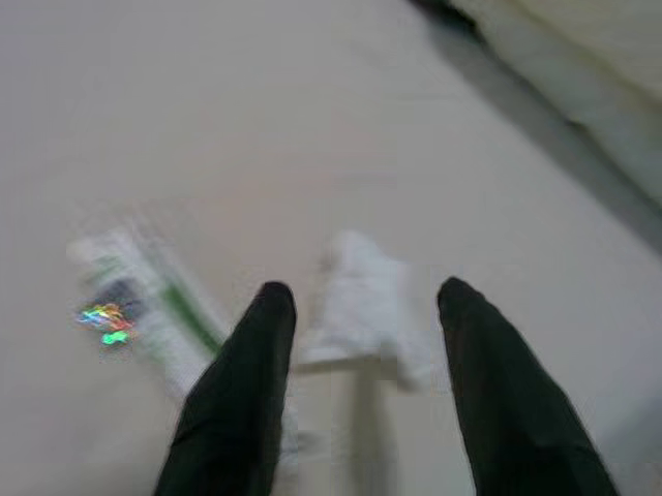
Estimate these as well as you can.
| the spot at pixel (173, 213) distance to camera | 214mm. |
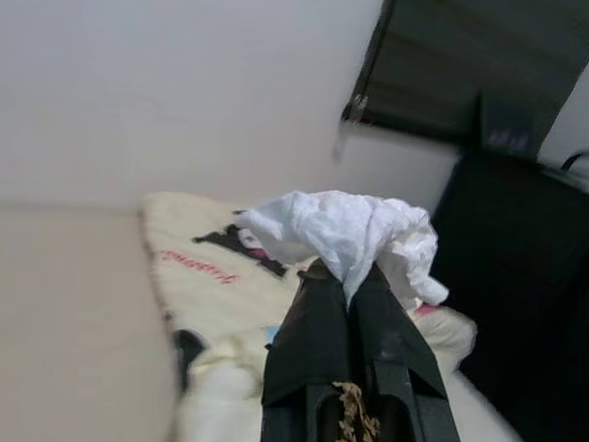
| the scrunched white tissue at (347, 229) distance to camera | 94mm. |
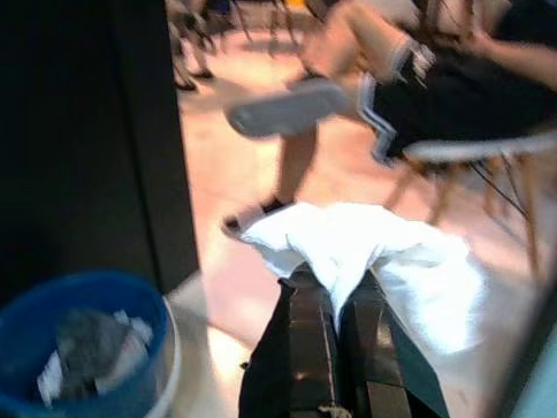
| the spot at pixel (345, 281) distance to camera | 84mm. |
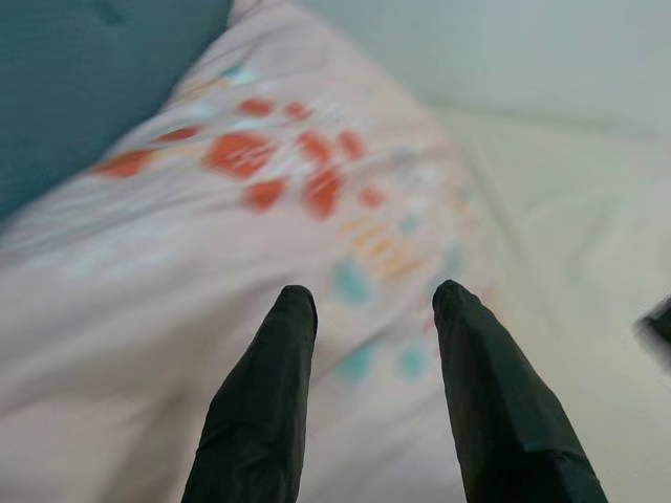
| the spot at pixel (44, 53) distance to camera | 209mm. |
